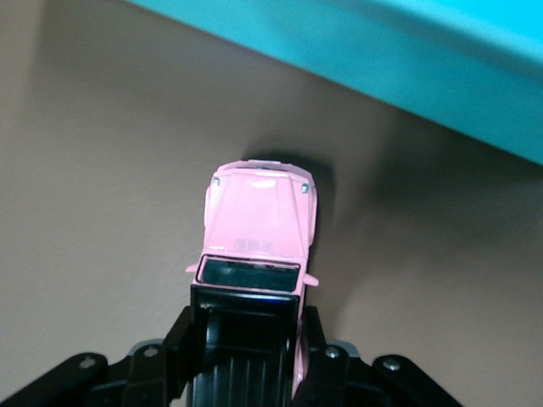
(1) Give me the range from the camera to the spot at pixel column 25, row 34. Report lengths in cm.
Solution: 18.3 cm from the camera.
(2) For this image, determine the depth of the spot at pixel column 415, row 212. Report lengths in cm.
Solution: It's 16.9 cm away.
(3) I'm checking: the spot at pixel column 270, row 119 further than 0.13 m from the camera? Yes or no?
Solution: Yes
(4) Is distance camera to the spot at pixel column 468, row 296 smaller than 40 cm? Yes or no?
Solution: Yes
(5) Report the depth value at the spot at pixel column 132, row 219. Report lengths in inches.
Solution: Maybe 7.4 in.
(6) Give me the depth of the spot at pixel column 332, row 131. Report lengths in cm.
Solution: 17.0 cm, roughly.
